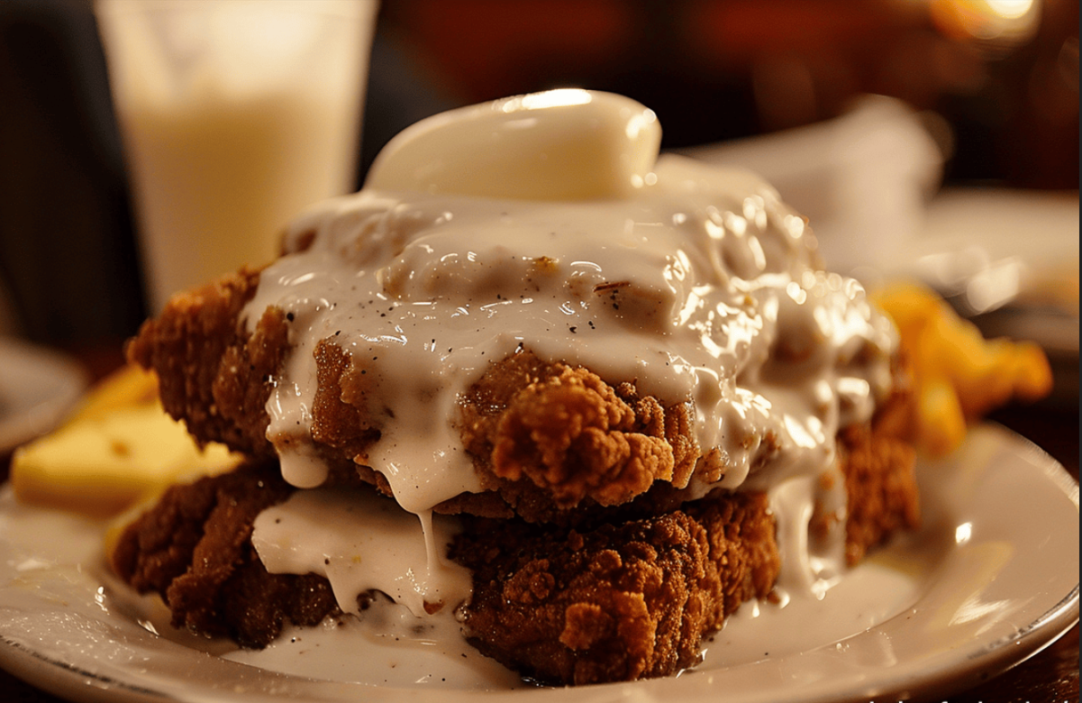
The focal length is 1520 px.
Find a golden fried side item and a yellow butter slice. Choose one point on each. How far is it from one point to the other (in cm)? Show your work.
Golden fried side item: pixel (958, 368), depth ≈ 33.0 cm
Yellow butter slice: pixel (111, 461), depth ≈ 29.2 cm
Difference across the image ≈ 17.4 cm
Depth difference = 33.0 - 29.2 = 3.8 cm
Distance = sqrt(difference across the image^2 + depth difference^2) = sqrt(17.4^2 + 3.8^2) = 17.8 cm
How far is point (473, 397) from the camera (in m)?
0.228
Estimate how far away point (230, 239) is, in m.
0.416
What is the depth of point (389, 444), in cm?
23.5
